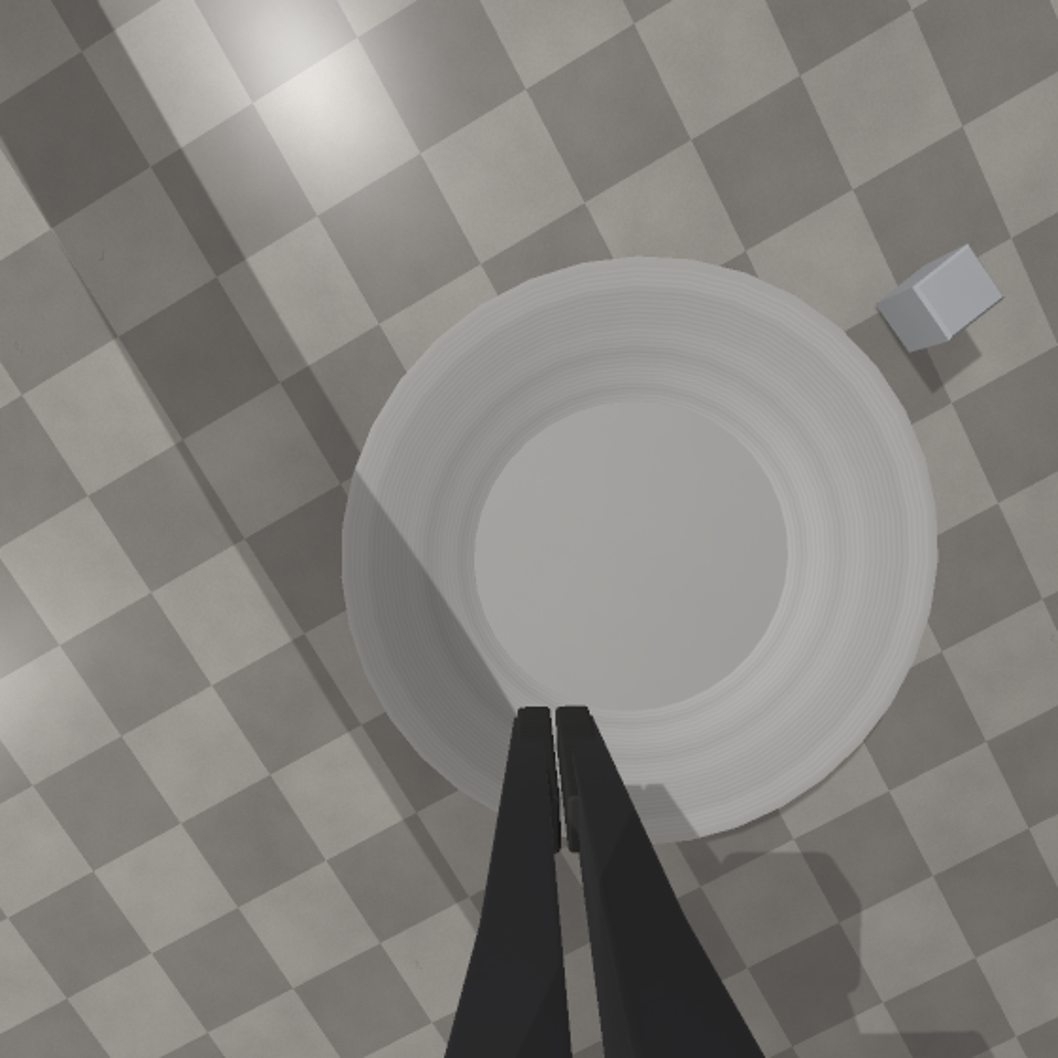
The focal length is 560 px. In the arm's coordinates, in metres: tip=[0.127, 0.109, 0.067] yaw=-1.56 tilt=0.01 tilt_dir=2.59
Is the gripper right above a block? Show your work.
Block: pixel (939, 299)
Where the gripper would land: (541, 609)
Gap right in the image ≈ 0.127 m
Gap up in the image ≈ 0.103 m
Image right, in the arm's axes = (cos(yaw), sin(yaw)) = (cos(-1.56), sin(-1.56)) = (0.011, -1.000)
Image up, in the arm's axes = (-sin(yaw), cos(yaw)) = (1.000, 0.011)
Move = gap right × image right + gap up × image up = 0.127 × (0.011, -1.000) + 0.103 × (1.000, 0.011) = (0.104, -0.126) m
New position = tip + move = (0.127, 0.109) + (0.104, -0.126) = (0.231, -0.017) m
Distance to move = √(0.104² + (-0.126)²) = 0.163 m
Lined up (within 0.02 m)? 0.163 ≥ 0.02, so no
